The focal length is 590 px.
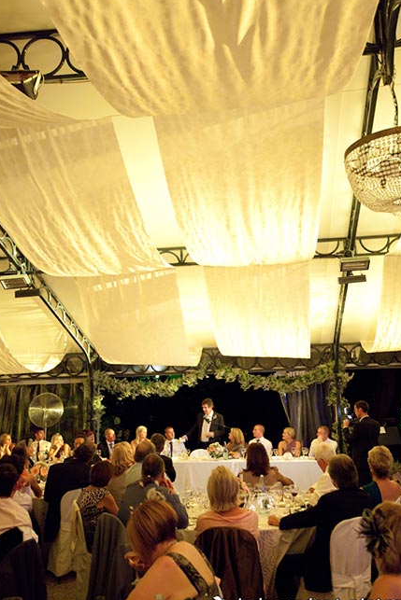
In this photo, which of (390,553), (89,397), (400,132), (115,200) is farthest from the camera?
(89,397)

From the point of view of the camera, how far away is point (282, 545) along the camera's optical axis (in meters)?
4.34

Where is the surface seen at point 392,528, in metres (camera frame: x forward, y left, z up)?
(2.28, -0.74, -0.89)

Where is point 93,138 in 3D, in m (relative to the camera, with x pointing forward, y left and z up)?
(4.47, 0.81, 1.24)

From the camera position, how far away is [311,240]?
17.2 feet

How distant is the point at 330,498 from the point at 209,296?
12.9 feet

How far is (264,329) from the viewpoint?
7676mm

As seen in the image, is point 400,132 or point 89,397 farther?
point 89,397

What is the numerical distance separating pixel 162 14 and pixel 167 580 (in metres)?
2.38

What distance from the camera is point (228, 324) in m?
7.69

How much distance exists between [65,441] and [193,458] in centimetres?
444

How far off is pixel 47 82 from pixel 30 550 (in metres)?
3.32

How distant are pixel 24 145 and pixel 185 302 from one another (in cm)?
553

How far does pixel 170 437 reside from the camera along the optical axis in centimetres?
961

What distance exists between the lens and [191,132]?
4249 mm

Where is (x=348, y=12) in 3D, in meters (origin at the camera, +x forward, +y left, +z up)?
(2.51, -0.64, 1.25)

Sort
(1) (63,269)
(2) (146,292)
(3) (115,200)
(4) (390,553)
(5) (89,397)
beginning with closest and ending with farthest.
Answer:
(4) (390,553) < (3) (115,200) < (1) (63,269) < (2) (146,292) < (5) (89,397)

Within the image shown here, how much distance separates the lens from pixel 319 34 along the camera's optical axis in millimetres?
2599

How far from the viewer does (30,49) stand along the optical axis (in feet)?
15.5

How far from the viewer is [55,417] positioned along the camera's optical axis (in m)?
11.7

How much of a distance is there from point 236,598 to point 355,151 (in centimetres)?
265

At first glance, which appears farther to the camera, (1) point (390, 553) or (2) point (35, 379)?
(2) point (35, 379)

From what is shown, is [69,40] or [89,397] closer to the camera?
[69,40]
